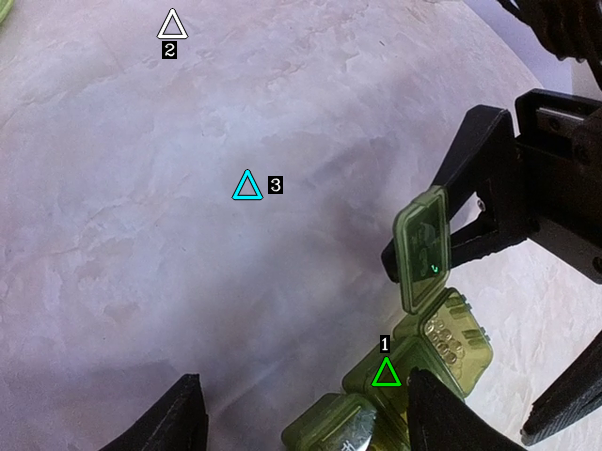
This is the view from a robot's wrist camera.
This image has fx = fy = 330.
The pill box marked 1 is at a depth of 9.5 centimetres.
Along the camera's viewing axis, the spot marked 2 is 15.2 centimetres out.
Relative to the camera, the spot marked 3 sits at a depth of 13.1 centimetres.
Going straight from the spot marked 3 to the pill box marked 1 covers 8.7 centimetres.
